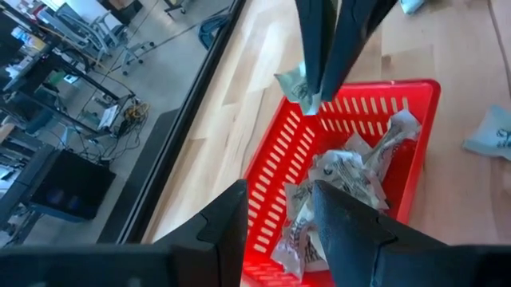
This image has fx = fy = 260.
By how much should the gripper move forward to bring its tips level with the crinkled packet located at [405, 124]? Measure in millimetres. 74 mm forward.
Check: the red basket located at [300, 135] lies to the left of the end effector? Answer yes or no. No.
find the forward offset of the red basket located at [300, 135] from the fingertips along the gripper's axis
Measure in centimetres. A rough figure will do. The red basket located at [300, 135] is 12 cm ahead.
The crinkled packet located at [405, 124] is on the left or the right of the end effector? That's right.
